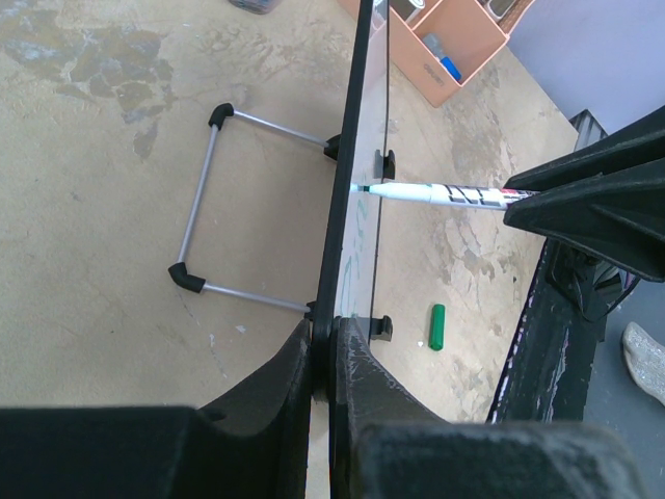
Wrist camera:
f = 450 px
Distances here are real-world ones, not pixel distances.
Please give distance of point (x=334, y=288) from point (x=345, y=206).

3.0 centimetres

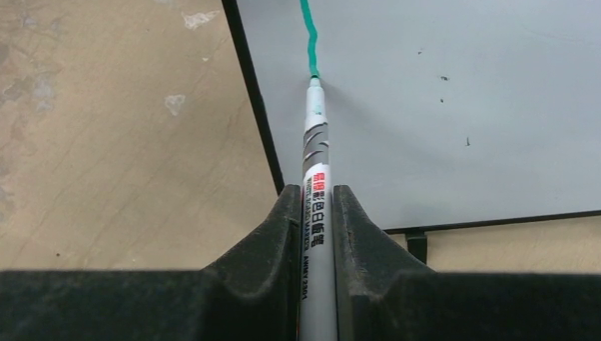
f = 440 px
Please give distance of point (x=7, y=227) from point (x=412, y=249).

30.6 centimetres

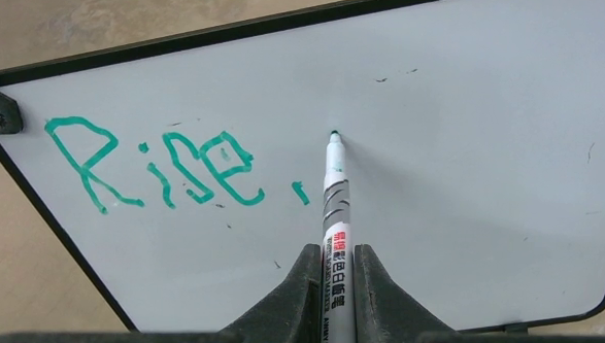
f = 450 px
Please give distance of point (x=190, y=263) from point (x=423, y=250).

12.8 centimetres

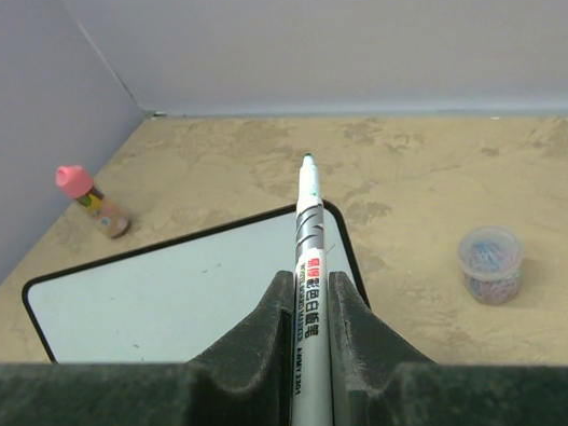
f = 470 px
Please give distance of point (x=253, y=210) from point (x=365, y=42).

28.9 centimetres

